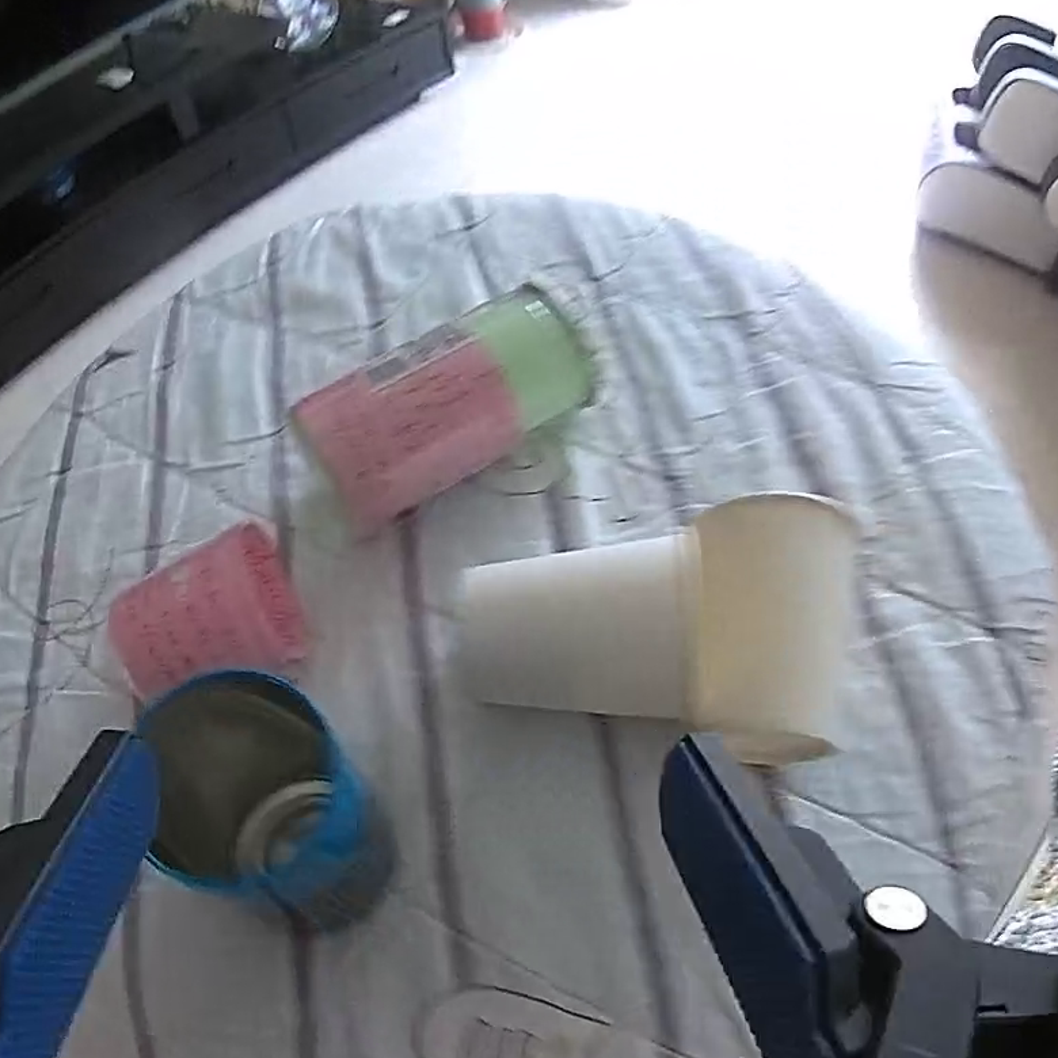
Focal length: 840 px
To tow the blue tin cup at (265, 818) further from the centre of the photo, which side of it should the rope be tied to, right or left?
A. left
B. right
A
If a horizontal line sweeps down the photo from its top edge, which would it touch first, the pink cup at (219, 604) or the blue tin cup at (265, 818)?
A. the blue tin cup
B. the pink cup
B
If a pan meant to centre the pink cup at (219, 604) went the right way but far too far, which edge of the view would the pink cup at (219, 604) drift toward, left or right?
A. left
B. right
B
